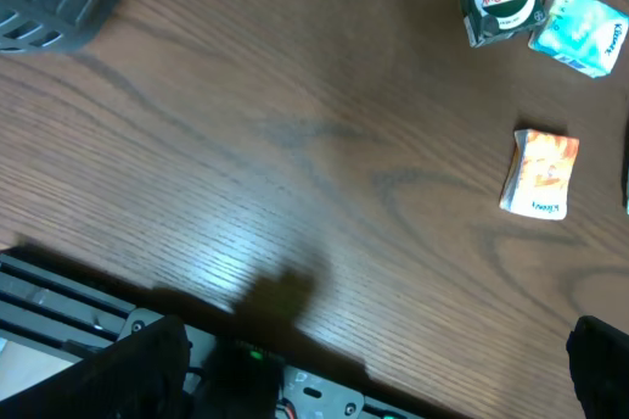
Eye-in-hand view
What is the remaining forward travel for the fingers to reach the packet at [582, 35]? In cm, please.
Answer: Roughly 29.5 centimeters.
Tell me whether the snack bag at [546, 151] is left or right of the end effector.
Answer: Going by the photo, right.
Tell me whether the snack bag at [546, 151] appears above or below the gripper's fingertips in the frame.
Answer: In the frame, the snack bag at [546, 151] is above the gripper's fingertips.
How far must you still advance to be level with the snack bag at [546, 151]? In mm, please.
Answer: Around 250 millimeters forward.
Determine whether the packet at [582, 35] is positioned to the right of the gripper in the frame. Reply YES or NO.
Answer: YES.
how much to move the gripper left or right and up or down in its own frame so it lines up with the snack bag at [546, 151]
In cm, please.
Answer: It's 14.7 centimeters right and 3.8 centimeters down.
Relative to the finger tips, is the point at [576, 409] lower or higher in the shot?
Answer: The point at [576, 409] is lower in the shot.
